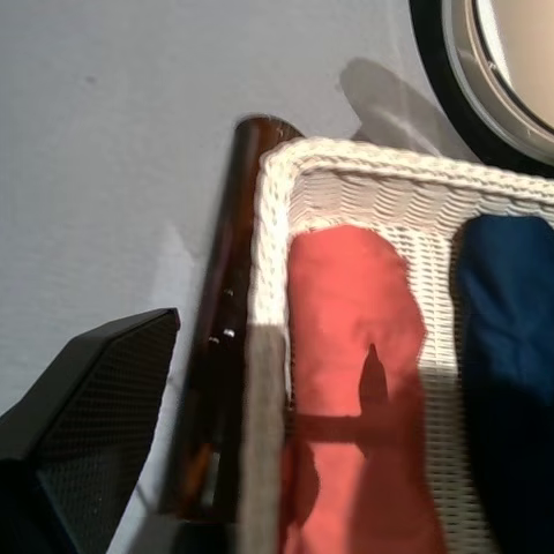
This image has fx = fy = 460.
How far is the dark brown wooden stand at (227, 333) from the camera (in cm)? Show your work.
Real size ≈ 27.1 cm
Edges: (195, 519), (265, 115)
Size in pixels = √((265 − 195)² + (519 − 115)²) = 410 px
Distance from the camera = focal length × real size ÷ size in pixels = 460 × 27.1 ÷ 410 = 30.4 cm
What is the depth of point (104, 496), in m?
0.08
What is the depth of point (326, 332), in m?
0.26
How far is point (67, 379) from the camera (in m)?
0.07
